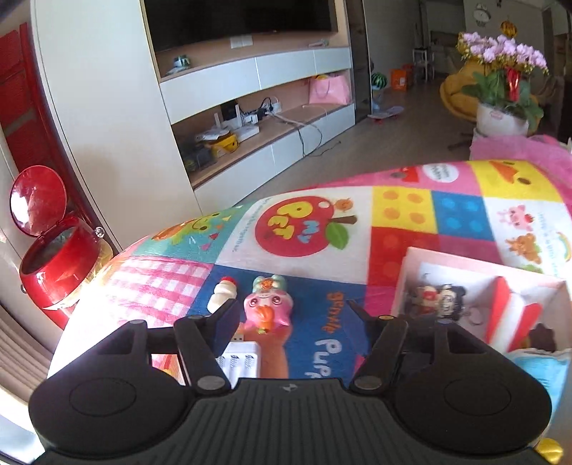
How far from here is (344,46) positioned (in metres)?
1.703

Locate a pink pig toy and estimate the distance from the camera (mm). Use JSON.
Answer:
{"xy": [266, 309], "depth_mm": 248}

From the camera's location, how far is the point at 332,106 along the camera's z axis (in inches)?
75.03

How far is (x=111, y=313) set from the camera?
0.302m

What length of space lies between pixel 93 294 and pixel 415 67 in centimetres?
556.4

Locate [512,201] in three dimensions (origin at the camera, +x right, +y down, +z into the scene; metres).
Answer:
(0.378, -0.066, 0.332)

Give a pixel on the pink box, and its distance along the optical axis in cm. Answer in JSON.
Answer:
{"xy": [411, 279], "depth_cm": 23.8}

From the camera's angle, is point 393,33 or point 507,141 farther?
point 393,33

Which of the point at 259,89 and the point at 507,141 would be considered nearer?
the point at 507,141

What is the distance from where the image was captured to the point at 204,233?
0.402 m

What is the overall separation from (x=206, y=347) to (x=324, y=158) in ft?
5.821

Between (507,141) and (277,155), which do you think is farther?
(277,155)

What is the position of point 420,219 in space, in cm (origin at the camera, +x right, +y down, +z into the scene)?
(18.7, -3.0, 35.0)

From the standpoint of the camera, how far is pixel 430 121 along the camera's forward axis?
2170mm

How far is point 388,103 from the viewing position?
2.703 meters

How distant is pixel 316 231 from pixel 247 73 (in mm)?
1199

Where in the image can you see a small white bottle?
(223,293)

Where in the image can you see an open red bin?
(54, 258)

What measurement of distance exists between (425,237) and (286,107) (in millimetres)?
1879

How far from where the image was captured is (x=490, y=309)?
19.6 centimetres

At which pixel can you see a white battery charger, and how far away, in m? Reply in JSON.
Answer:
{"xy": [243, 361], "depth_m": 0.231}

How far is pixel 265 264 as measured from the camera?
0.336 meters
